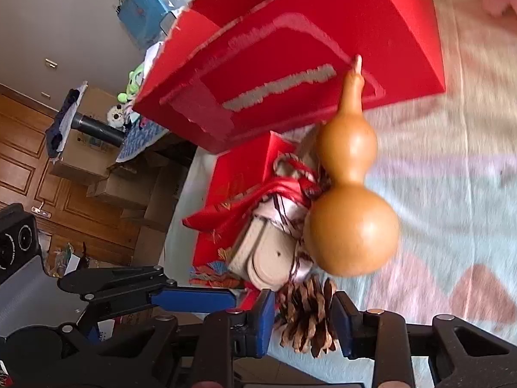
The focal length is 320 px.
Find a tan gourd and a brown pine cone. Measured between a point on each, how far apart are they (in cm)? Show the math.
Tan gourd: at (352, 202), depth ≈ 17.5 cm
Brown pine cone: at (309, 318), depth ≈ 18.9 cm
Difference in the image plane ≈ 7.4 cm
Depth difference = 18.9 - 17.5 = 1.4 cm
Straight-line distance = √(difference in the image plane² + depth difference²) = √(7.4² + 1.4²) = 7.5 cm
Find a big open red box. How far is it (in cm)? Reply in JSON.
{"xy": [302, 52], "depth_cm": 20.6}
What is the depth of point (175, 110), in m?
0.302
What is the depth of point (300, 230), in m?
0.211
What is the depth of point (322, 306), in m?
0.189
